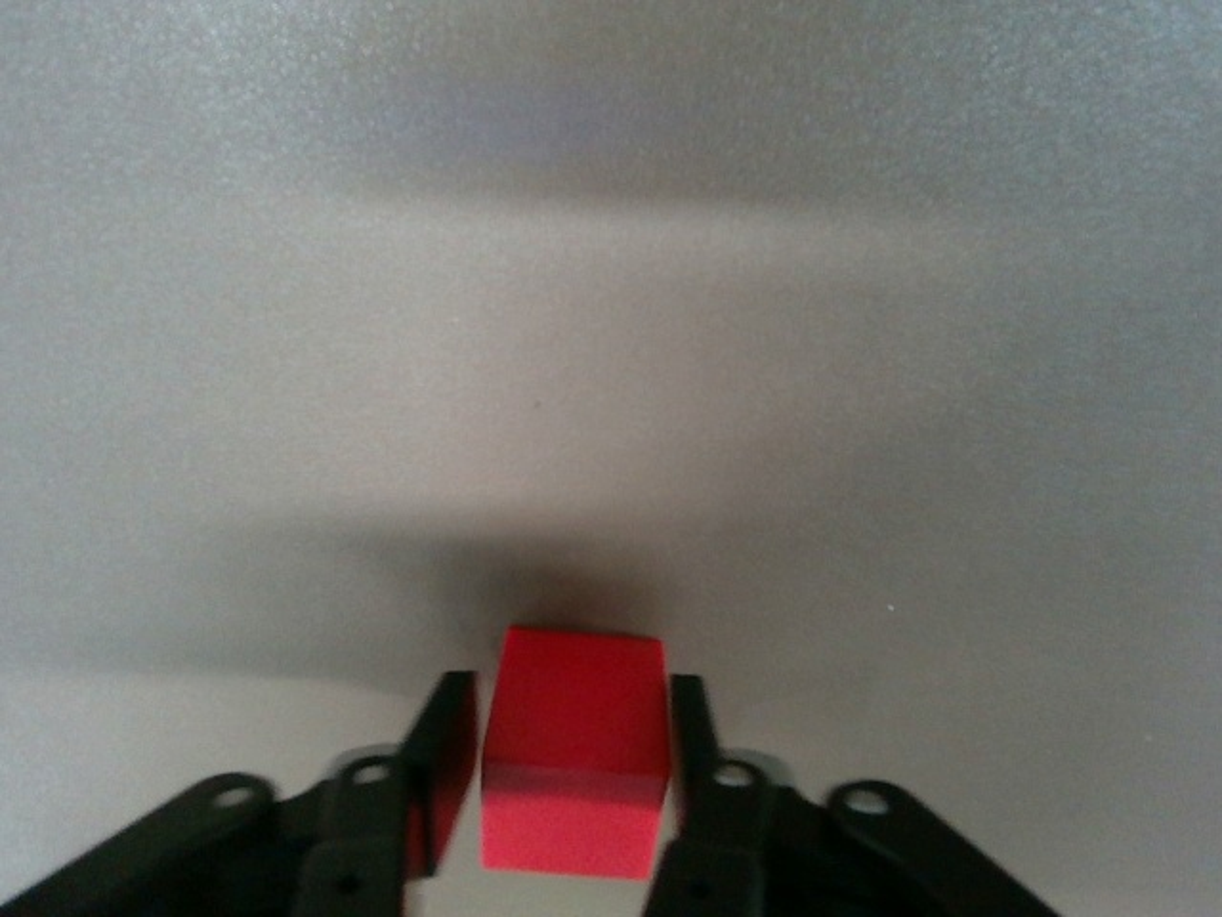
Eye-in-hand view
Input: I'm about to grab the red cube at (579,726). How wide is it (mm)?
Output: Somewhere near 33 millimetres.
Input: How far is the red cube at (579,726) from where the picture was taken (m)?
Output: Depth: 0.138 metres.
